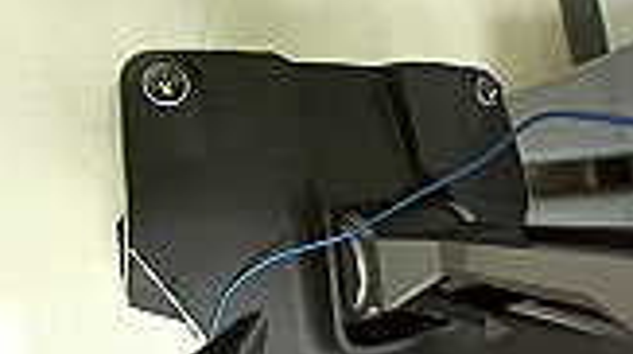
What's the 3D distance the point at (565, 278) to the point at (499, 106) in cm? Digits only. 50.0
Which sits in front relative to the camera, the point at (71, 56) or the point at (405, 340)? point at (405, 340)
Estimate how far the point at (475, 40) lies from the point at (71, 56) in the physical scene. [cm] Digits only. 104.2
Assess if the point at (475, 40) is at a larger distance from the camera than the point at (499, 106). Yes.
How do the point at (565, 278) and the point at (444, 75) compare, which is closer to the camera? point at (565, 278)
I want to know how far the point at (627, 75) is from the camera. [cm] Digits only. 70.5
